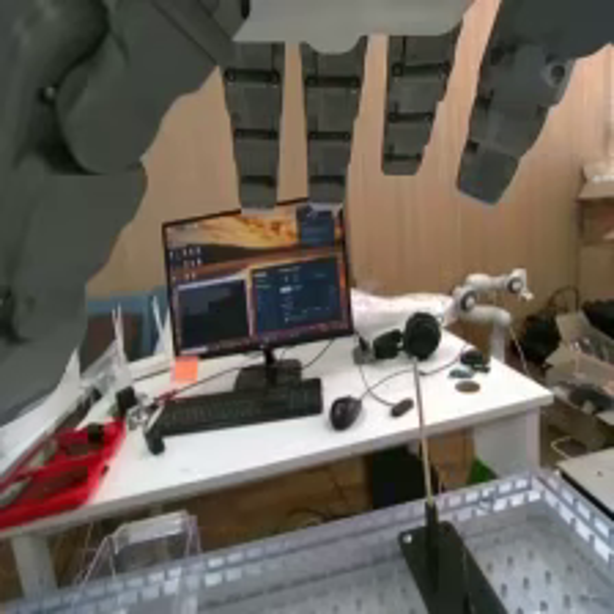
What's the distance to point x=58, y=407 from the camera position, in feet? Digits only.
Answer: 3.8
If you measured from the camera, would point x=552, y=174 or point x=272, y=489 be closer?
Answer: point x=272, y=489
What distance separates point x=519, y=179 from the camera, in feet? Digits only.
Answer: 9.4
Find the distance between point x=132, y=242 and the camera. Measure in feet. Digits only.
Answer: 8.7
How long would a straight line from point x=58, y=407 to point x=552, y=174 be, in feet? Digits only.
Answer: 10.9
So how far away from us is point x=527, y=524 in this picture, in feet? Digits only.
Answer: 1.5
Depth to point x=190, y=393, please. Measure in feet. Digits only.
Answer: 3.7
